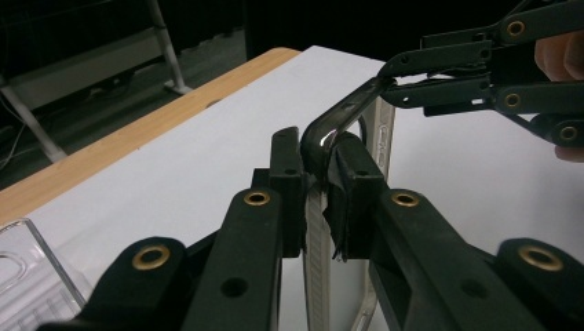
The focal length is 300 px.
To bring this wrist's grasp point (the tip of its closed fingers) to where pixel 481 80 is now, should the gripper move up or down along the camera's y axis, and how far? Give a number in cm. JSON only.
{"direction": "up", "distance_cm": 3.5}

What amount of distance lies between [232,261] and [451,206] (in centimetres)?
29.1

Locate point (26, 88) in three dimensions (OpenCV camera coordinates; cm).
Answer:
(-115.6, -33.5, 129.4)

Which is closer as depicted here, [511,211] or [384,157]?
[384,157]

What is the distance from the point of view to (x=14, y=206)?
13.59 inches

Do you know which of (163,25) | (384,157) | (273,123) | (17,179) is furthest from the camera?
(163,25)

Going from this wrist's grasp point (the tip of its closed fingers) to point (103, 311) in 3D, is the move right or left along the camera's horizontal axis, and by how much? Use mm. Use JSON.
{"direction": "left", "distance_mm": 41}

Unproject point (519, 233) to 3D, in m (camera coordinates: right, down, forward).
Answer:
(0.205, 0.061, 0.267)

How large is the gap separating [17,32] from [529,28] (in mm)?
1825

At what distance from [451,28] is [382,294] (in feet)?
3.593

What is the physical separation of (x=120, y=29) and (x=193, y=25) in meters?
0.586

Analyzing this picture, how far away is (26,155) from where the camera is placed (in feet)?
4.850

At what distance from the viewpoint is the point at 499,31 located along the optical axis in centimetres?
11.1

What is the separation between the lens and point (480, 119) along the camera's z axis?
1.304 ft

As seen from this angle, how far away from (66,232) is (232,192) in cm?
16.4

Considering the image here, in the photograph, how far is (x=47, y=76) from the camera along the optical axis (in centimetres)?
133.7

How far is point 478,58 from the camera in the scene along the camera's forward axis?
114 mm

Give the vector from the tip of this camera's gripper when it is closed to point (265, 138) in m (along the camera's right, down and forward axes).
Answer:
(-0.044, -0.037, 0.276)

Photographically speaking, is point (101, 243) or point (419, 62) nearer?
point (419, 62)

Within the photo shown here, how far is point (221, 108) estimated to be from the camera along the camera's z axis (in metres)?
0.448

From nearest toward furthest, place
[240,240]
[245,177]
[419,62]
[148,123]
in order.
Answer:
[240,240]
[419,62]
[245,177]
[148,123]

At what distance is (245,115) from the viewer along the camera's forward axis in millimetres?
432

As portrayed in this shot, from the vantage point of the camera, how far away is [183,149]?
0.380 meters

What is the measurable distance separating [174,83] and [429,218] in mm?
1914

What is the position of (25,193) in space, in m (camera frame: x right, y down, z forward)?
(-0.324, 0.034, 0.361)

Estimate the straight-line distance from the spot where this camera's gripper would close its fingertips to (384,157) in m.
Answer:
0.070

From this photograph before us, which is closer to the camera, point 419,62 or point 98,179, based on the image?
point 419,62
